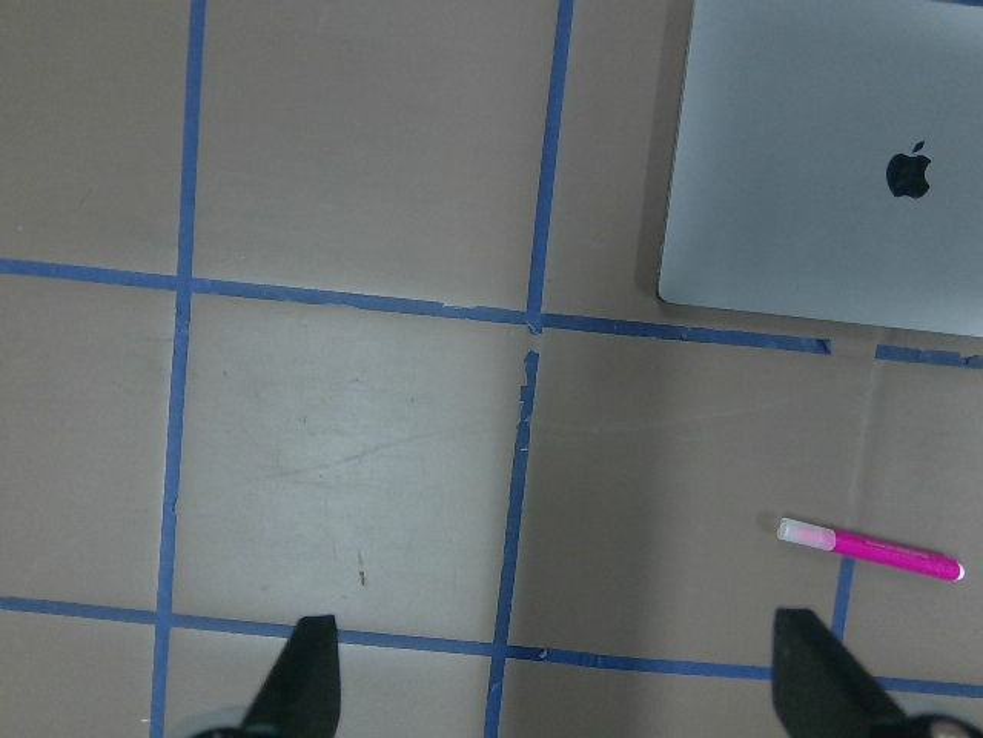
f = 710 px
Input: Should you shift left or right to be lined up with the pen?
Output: right
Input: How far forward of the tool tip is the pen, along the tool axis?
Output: 0.329 metres
